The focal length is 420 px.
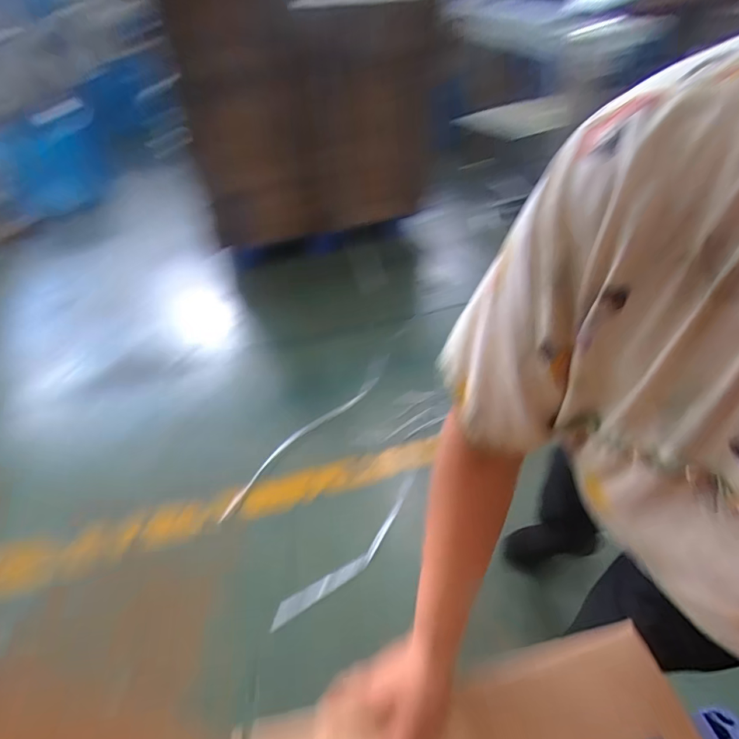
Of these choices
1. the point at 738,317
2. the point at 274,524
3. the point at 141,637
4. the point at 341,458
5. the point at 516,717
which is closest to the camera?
the point at 738,317

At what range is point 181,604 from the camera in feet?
3.483

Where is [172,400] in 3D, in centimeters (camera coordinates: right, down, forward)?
(-83.9, 13.1, 177.9)

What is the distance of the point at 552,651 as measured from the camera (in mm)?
382

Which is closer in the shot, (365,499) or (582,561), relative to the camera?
(582,561)

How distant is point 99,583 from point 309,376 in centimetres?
109.4

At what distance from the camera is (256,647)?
1.052m

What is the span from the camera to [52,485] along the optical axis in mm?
1754

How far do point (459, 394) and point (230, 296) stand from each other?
2.177 meters

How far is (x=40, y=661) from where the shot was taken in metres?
0.913

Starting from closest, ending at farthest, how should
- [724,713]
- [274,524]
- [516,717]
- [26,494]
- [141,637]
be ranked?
[516,717] < [724,713] < [141,637] < [274,524] < [26,494]

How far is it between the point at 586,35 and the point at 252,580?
9.114ft

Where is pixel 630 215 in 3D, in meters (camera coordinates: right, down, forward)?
(0.104, -0.062, 0.167)

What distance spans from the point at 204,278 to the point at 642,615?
2192 mm

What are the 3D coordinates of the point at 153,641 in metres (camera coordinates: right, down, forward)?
(-0.519, 0.654, 1.005)

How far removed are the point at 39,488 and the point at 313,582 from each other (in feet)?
4.440

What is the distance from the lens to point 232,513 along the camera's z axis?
127.2cm

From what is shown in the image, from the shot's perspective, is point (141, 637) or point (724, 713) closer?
point (724, 713)

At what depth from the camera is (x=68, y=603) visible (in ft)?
3.184

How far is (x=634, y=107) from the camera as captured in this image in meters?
0.164

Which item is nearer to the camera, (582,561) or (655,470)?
(655,470)

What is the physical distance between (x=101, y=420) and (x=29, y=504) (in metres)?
0.501

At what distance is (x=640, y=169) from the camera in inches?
6.31
